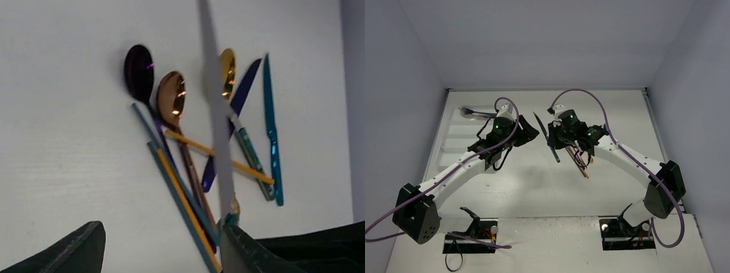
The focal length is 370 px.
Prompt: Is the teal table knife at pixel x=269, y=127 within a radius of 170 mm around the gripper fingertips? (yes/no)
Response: No.

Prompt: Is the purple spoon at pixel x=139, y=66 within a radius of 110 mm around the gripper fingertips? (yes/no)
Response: No.

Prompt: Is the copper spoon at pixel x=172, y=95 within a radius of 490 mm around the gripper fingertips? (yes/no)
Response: Yes.

